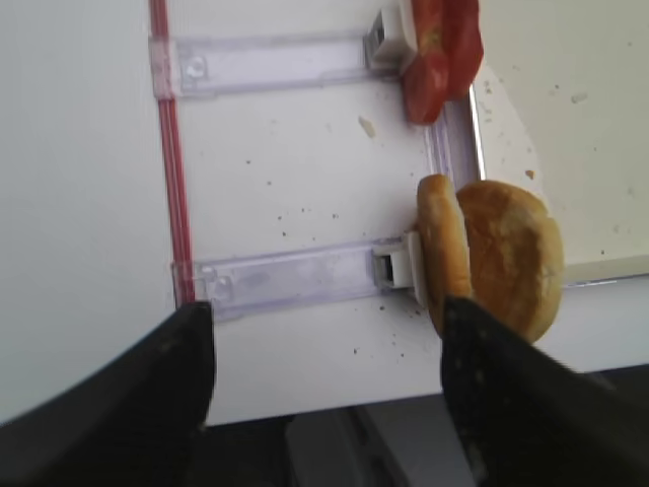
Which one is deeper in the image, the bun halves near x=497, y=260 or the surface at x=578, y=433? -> The bun halves near x=497, y=260.
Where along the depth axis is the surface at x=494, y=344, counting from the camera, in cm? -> Approx. 9.2 centimeters.
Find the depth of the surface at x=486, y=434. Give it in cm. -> Approx. 9.3 centimeters.
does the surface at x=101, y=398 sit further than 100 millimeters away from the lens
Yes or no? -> No.
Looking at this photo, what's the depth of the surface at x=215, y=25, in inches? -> Approx. 12.3 inches.
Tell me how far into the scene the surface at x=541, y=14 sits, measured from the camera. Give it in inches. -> Approx. 13.0 inches.
